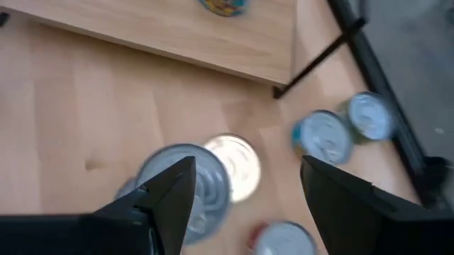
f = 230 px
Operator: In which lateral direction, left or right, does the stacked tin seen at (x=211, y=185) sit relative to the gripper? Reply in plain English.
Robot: To bring the tool in line with the stacked tin seen at (x=211, y=185), nudge it left.
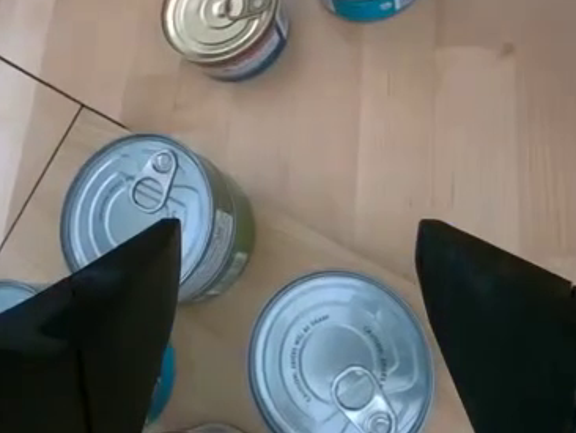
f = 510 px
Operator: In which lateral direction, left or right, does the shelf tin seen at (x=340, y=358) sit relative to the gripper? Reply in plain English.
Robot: To bring the tool in line with the shelf tin seen at (x=340, y=358), nudge it right.
